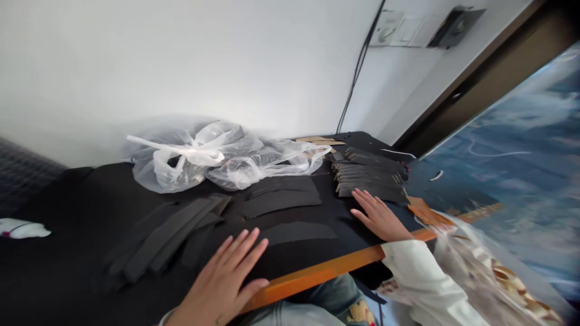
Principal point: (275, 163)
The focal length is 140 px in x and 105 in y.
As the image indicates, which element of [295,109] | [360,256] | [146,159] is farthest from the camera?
[295,109]

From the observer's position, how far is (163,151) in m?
0.344

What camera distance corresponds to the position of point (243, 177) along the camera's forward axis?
1.266 feet

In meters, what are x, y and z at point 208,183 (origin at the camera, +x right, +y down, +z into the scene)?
(-0.223, 0.089, 0.479)

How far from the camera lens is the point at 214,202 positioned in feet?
1.178

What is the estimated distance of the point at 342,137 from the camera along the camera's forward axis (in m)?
0.753

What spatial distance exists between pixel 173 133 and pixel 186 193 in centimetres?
24.0

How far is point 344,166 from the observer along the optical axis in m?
0.508

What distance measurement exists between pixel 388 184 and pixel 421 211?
0.113 metres

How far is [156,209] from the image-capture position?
393 mm

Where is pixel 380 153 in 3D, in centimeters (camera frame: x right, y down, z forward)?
(44.1, -5.2, 60.7)

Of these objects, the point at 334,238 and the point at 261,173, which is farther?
the point at 261,173

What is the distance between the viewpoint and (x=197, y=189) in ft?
1.529

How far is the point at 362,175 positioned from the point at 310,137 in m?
0.368

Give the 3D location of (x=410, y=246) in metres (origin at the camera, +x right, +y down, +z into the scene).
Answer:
(0.263, 0.214, 0.282)

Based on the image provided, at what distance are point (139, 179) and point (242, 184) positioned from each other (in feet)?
0.946

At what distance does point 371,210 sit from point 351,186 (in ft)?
0.345

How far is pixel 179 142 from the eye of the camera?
1.288ft

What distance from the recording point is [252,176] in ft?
1.358

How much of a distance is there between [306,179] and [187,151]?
352 millimetres

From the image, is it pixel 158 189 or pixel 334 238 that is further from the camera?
pixel 158 189

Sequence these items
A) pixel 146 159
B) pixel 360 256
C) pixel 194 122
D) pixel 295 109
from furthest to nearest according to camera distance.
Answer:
pixel 295 109
pixel 194 122
pixel 146 159
pixel 360 256
